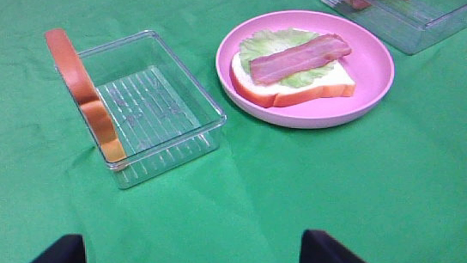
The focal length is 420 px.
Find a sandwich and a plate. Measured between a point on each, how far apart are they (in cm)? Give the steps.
Sandwich: at (288, 66), depth ≈ 50.1 cm
Plate: at (368, 65), depth ≈ 53.3 cm
Difference in the image plane ≈ 10.6 cm
Depth difference = 53.3 - 50.1 = 3.2 cm
Distance = √(difference in the image plane² + depth difference²) = √(10.6² + 3.2²) = 11.1 cm
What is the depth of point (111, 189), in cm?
44.3
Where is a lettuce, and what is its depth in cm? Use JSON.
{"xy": [265, 42], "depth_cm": 55.3}
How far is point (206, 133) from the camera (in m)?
0.450
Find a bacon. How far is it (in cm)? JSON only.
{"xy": [269, 70], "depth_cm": 50.1}
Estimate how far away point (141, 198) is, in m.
0.434
